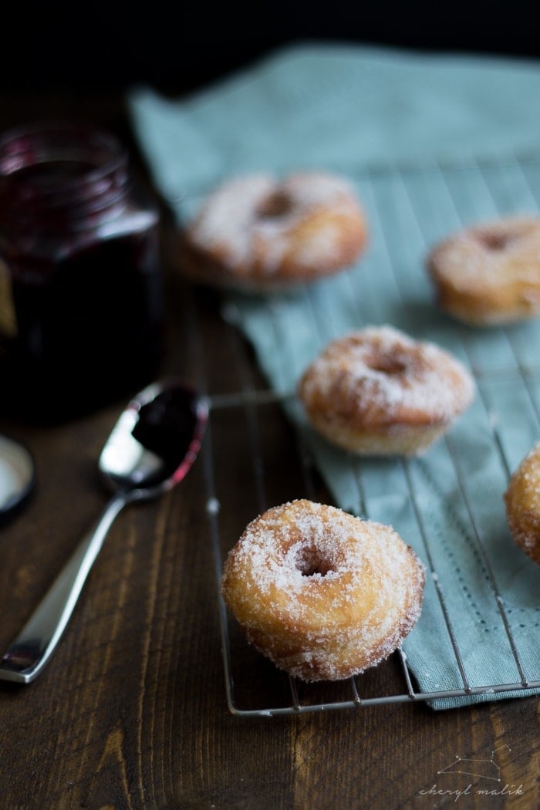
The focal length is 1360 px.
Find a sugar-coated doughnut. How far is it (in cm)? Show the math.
Pixel: (323, 588)
Edges: (226, 563), (419, 615)
Apparent span = sqrt((419 - 226)^2 + (615 - 563)^2) = 200 px
Physical span ≈ 6.8 cm
Distance from the camera = focal length * physical span / apparent span = 1360 * 6.8 / 200 = 46.2 cm
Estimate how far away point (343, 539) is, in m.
0.475
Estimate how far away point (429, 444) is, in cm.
55.7
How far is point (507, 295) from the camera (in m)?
0.604
